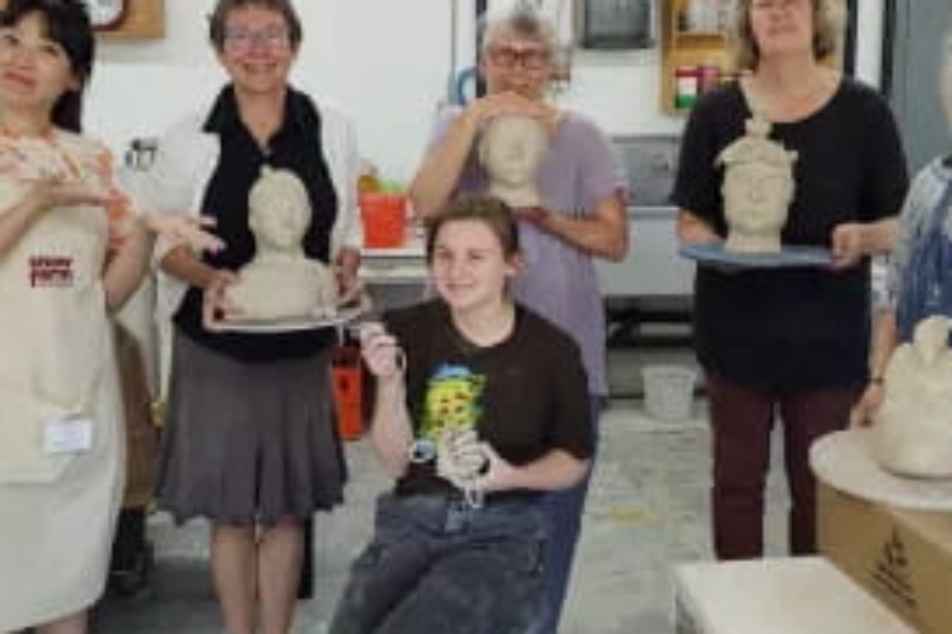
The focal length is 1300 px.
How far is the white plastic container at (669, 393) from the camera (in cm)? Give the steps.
Edges: (669, 364), (669, 422)
Real size ≈ 23.2 cm
Size in the image = 422 - 364 = 58 px
Depth = focal length * real size / size in the image = 1300 * 23.2 / 58 = 520.0 cm
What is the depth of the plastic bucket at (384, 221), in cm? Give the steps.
Edges: (383, 191), (383, 250)
Real size ≈ 22.5 cm
Size in the image = 250 - 191 = 59 px
Depth = focal length * real size / size in the image = 1300 * 22.5 / 59 = 495.8 cm
